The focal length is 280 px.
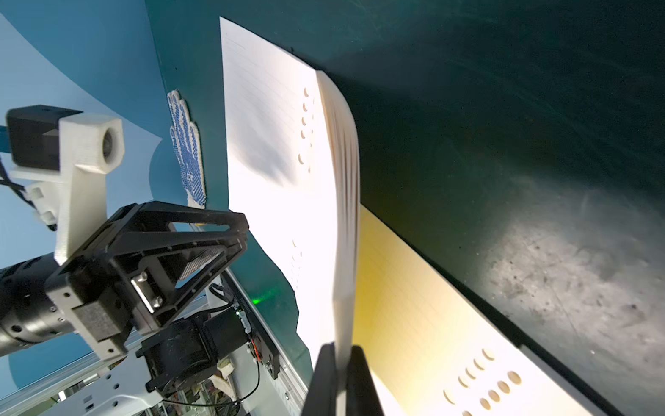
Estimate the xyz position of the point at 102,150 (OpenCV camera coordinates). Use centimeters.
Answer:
(-13.4, -3.1, 16.3)

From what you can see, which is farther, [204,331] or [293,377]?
[204,331]

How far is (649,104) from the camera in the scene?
81mm

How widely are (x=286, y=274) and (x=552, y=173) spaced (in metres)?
0.25

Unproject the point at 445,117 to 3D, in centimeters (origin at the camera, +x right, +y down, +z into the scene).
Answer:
(4.9, -3.7, 12.5)

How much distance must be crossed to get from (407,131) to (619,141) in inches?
2.96

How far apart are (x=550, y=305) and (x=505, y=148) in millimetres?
61

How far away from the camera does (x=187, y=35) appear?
0.34 metres

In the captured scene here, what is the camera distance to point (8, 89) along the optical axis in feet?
1.34

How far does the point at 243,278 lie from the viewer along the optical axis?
1.456 feet

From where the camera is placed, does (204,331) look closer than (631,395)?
No

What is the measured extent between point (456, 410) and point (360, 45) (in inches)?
7.74

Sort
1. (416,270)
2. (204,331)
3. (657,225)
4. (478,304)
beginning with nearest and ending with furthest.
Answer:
(657,225), (478,304), (416,270), (204,331)

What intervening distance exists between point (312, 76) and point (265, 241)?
7.64 inches

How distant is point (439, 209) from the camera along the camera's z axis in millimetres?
140

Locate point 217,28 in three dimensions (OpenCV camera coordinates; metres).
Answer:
(-0.109, -0.159, 0.269)

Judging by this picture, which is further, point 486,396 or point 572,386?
point 486,396

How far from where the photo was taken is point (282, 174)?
24.3 centimetres

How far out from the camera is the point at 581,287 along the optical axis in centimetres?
10.5

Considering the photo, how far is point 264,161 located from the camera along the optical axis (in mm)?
261

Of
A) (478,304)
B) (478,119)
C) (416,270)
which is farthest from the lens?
(416,270)

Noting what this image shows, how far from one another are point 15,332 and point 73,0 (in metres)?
0.46

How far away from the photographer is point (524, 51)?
9.8 centimetres
